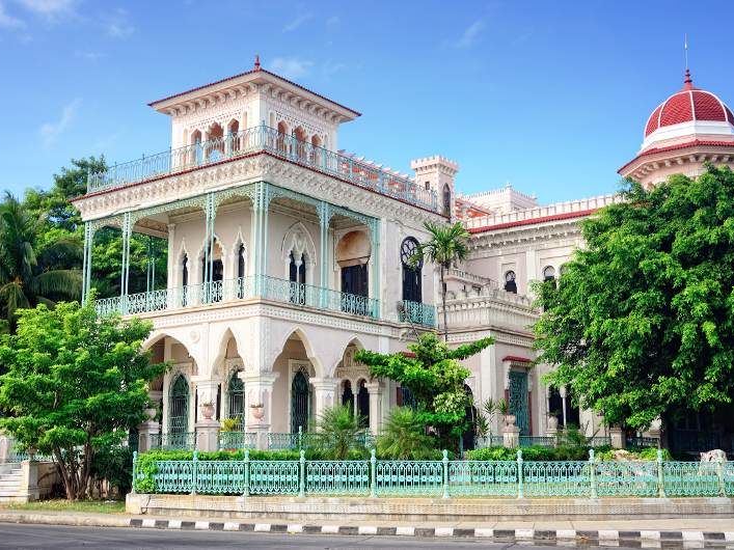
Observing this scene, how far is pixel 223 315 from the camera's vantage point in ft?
71.4

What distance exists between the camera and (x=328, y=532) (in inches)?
550

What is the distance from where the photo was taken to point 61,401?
19355 millimetres

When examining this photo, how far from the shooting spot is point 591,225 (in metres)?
21.7

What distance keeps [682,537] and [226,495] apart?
27.0 ft

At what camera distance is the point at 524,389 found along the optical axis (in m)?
26.6

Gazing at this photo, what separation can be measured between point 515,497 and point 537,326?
8.79m

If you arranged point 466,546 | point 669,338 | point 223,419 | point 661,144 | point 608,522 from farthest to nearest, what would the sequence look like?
point 661,144
point 223,419
point 669,338
point 608,522
point 466,546

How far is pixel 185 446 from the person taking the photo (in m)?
21.6

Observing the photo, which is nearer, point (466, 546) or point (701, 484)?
point (466, 546)

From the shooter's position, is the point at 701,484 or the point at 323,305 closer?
the point at 701,484

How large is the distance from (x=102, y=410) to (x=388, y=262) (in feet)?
32.6

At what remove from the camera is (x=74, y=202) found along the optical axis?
2548 centimetres

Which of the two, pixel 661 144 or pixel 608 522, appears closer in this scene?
pixel 608 522

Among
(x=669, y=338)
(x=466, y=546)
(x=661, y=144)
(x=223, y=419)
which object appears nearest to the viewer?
(x=466, y=546)

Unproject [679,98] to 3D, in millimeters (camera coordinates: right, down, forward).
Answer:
(10251, -5807, 28311)

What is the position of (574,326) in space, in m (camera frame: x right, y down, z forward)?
(5.33, 1.32, 22.21)

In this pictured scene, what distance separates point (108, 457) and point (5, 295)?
11.5 metres

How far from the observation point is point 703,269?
18.4 m

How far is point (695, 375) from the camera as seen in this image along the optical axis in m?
18.7

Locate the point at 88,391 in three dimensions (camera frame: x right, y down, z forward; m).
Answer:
(-6.16, 2.59, 19.34)

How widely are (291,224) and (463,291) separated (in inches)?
219

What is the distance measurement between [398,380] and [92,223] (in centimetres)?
1070
